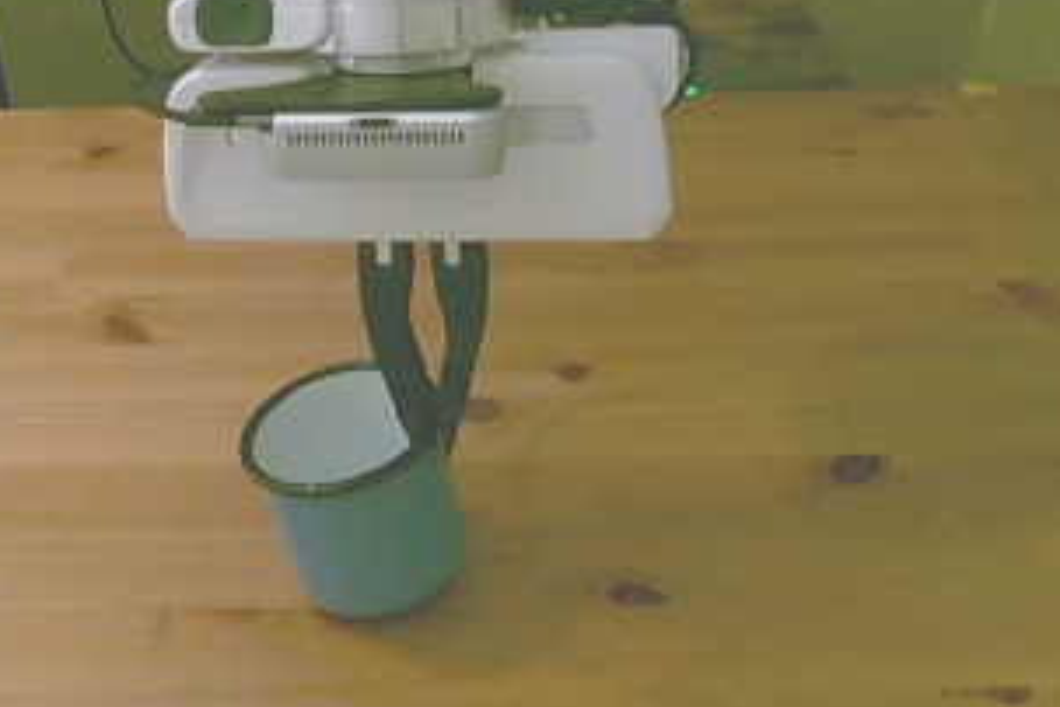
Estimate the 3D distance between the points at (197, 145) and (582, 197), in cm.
15.1
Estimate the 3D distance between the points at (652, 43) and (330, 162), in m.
0.130
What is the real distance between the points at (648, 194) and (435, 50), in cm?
9.8
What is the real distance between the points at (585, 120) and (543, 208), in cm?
3.7
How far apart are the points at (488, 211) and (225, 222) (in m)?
0.106
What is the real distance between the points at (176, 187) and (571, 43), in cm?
16.6
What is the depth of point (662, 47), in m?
0.508
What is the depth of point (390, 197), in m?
0.530
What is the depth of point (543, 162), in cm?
51.5
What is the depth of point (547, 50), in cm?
50.2
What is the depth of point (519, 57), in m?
0.504
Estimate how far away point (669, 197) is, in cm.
51.2
